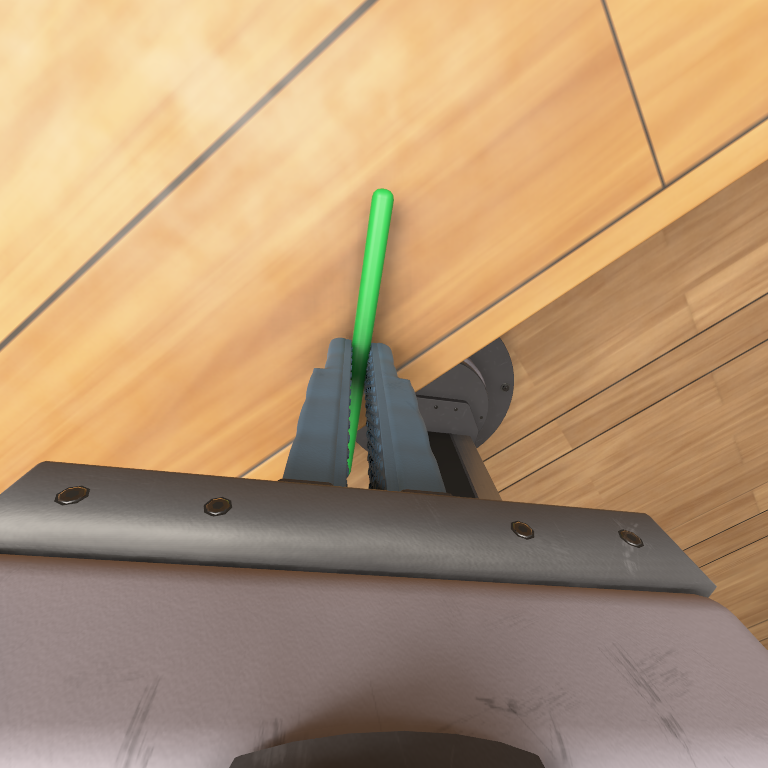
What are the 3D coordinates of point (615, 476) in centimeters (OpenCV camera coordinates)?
(76.2, 30.4, 124.4)

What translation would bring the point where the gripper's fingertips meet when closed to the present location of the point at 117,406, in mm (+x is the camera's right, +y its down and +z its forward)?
(-142, 26, 14)

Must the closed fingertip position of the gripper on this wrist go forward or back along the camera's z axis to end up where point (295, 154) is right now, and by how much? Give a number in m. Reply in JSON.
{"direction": "back", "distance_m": 0.033}

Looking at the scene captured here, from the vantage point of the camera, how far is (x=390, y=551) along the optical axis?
6.5 cm

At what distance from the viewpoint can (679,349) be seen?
1.062 m

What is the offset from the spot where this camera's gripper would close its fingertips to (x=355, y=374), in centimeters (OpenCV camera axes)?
(-0.1, 0.7, -0.6)

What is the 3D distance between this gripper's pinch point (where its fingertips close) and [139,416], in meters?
0.137

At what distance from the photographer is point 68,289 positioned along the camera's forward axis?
7.59 inches

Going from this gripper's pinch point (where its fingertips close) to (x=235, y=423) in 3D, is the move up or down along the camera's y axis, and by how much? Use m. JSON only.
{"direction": "down", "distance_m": 0.037}

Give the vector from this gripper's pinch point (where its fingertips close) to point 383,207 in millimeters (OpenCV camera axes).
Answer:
(14, -66, -40)

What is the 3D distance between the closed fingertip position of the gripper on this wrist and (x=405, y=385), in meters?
0.057

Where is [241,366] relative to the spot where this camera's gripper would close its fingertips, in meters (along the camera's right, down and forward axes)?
(-0.068, 0.002, 0.009)

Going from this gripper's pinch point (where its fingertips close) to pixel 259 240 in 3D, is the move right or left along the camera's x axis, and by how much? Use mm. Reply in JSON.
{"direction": "left", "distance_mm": 48}

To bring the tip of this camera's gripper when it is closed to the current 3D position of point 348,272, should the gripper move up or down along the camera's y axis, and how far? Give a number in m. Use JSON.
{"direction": "up", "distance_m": 0.046}

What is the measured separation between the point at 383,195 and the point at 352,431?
0.122 m

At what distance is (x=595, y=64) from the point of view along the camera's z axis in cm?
16.8

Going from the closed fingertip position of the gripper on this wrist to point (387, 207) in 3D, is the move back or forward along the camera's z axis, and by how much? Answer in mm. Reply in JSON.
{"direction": "back", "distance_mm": 39}

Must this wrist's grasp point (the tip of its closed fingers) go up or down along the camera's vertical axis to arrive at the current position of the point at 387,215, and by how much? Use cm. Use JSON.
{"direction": "up", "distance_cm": 6.3}
